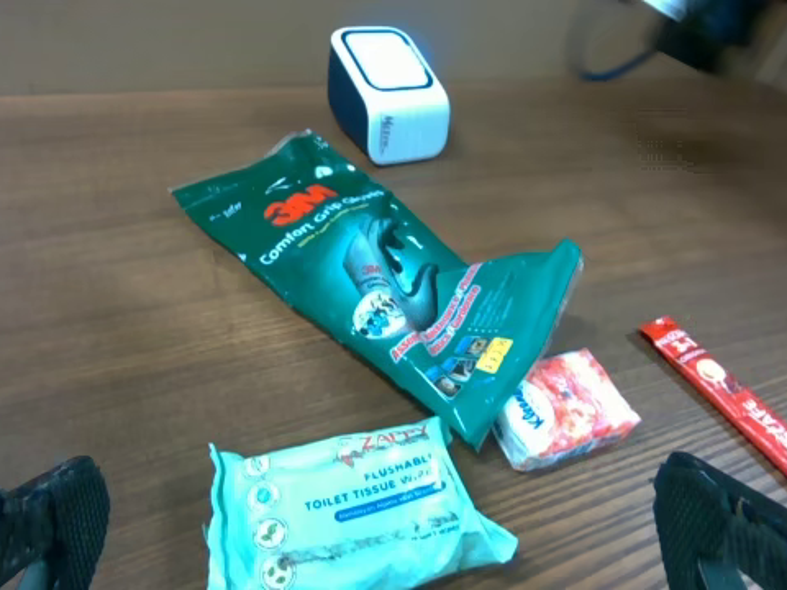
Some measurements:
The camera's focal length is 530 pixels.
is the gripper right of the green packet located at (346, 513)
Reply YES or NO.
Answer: YES
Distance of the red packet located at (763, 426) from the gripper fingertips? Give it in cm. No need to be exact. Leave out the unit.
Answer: 32
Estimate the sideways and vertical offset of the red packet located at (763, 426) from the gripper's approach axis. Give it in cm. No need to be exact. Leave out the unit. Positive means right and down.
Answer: (23, 14)
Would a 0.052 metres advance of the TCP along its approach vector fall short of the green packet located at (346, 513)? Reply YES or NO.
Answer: YES
